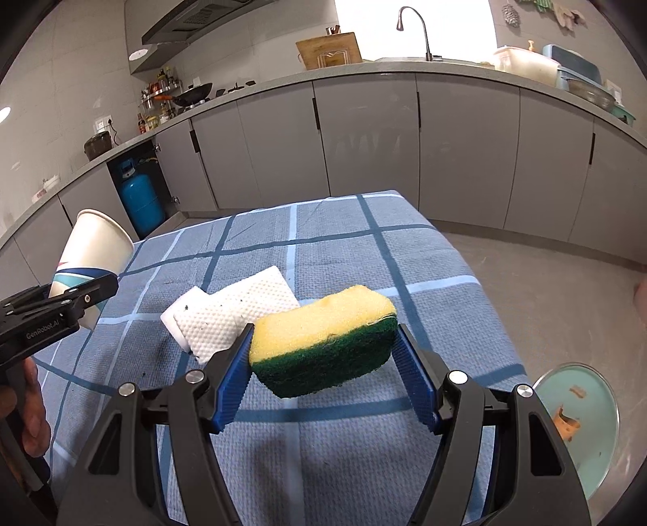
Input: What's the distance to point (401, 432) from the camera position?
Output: The depth is 12.8 cm.
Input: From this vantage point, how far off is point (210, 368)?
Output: It's roughly 7.7 cm from the lens.
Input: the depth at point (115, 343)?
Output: I'd estimate 21.1 cm.
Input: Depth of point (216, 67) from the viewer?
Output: Roughly 135.5 cm.
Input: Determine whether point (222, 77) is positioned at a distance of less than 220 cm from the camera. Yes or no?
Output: Yes.
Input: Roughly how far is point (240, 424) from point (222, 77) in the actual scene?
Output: Around 215.2 cm.
